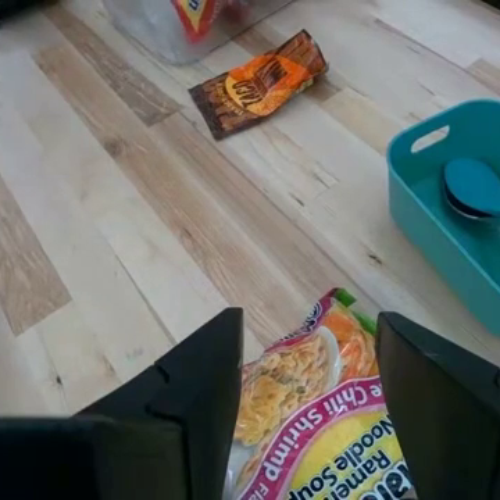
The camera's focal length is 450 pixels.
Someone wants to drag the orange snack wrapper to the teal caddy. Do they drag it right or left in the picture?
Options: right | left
right
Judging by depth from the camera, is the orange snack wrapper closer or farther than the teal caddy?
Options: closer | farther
farther
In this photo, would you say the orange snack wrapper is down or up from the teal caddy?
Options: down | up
up
